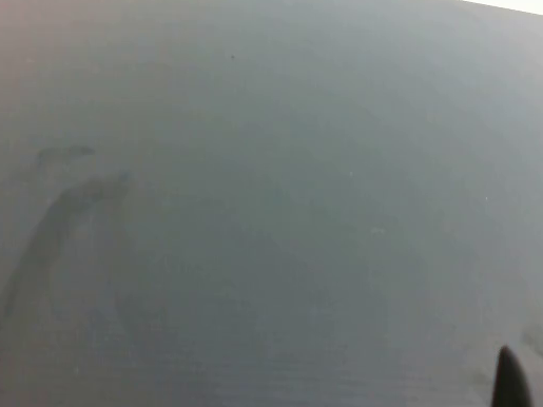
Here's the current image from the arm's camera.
**Report the depth difference of the spot at pixel (x=1, y=51) with respect to the spot at pixel (x=227, y=198). (Unit: cm) Digits only.**
4.8

**Along the viewing direction, how far away is the spot at pixel (x=186, y=198) (cm)? Digits only.**
26.2

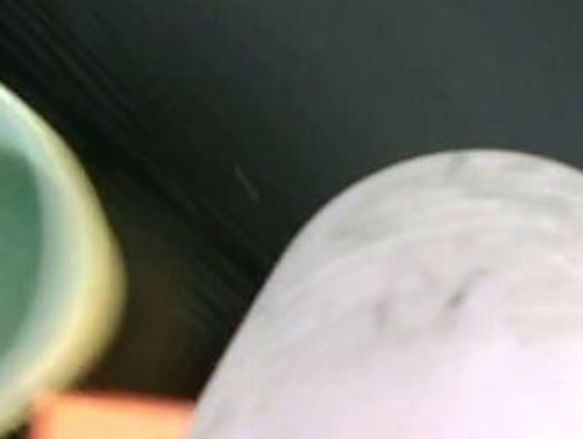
**Along the viewing direction, how far away is the spot at pixel (x=507, y=47) (cm)? Digits only.**
33.1

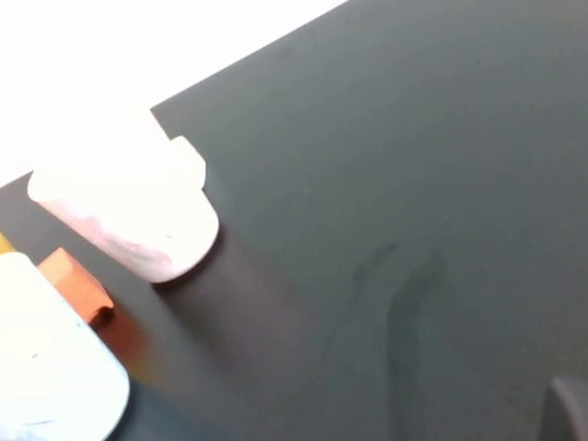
**Along the viewing direction, how far away is the spot at pixel (x=170, y=164) (cm)? Digits only.**
35.9

